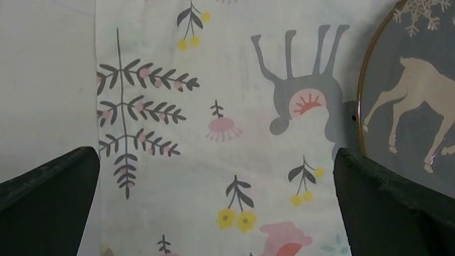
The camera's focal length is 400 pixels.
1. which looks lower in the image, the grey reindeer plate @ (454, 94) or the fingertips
the fingertips
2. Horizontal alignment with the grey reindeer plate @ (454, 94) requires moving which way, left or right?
right
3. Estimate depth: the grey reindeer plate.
11.4 in
